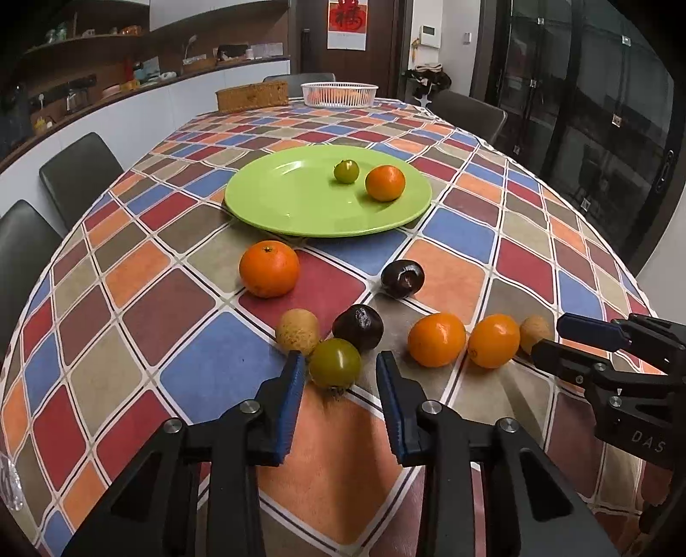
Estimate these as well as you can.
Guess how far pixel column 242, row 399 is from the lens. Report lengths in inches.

Its depth is about 5.1 in.

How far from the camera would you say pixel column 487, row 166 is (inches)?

The camera is 15.7 in from pixel column 487, row 166.

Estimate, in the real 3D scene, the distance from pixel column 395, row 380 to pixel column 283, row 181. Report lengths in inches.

Straight line: 10.4 in.

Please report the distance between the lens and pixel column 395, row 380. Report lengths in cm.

Somewhere near 9.2 cm.

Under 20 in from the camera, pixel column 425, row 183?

yes

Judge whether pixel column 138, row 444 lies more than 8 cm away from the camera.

yes

